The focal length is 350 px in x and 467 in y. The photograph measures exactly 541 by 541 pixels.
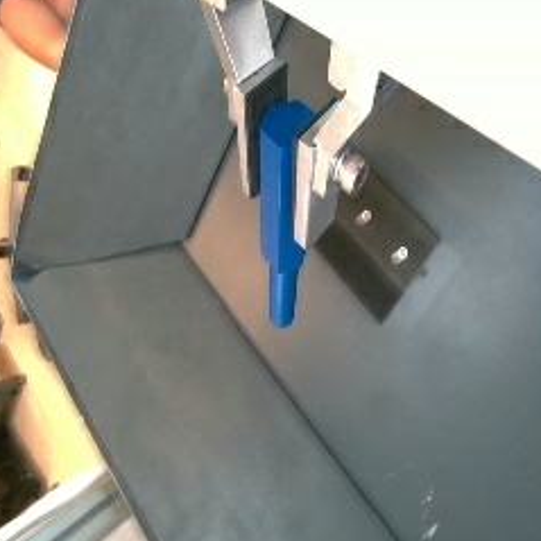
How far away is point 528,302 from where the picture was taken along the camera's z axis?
34.0 centimetres

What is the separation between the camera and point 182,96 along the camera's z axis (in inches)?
17.34

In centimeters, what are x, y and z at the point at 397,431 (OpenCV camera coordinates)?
(14.6, 13.9, 40.5)

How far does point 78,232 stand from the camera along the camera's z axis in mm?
464

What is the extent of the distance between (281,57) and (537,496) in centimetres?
45.4

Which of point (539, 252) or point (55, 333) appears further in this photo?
point (55, 333)

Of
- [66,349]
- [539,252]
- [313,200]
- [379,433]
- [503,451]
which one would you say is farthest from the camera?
[66,349]

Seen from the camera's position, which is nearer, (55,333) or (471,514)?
(471,514)

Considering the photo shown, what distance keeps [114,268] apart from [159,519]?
0.26 metres

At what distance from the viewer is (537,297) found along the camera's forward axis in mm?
337

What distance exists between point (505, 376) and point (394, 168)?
19.5 cm

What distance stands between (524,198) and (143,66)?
41.0cm

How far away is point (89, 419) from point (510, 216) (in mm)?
501

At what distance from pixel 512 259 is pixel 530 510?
7.44 inches

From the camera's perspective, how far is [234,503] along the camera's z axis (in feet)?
1.36

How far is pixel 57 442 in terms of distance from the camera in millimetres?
2163

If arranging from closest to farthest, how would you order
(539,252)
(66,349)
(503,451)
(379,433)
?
(539,252), (503,451), (379,433), (66,349)

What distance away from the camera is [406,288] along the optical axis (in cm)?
38.5

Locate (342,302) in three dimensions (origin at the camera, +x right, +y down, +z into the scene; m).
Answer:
(0.087, 0.029, 0.426)

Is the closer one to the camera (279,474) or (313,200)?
(313,200)

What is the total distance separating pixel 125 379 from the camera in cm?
45.7

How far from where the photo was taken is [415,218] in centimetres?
37.8

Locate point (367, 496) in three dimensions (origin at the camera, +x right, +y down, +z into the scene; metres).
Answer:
(0.118, 0.207, 0.426)
